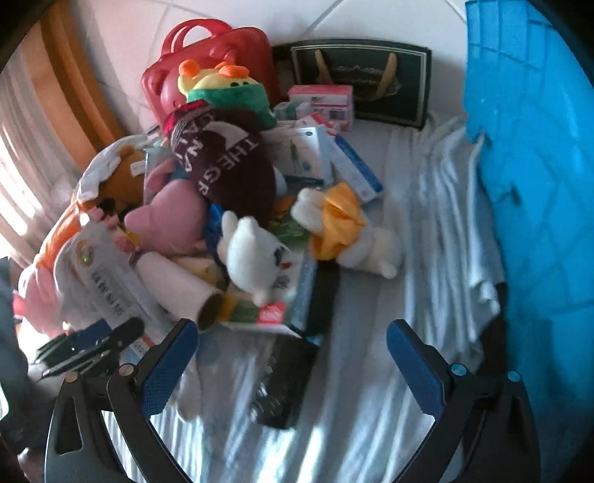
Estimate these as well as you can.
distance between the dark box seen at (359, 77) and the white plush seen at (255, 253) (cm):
38.9
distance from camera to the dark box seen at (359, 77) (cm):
31.6
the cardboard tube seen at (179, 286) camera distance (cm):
18.9
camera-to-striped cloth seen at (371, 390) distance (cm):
14.7
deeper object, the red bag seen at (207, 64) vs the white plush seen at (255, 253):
red bag
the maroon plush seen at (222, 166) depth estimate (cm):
20.7
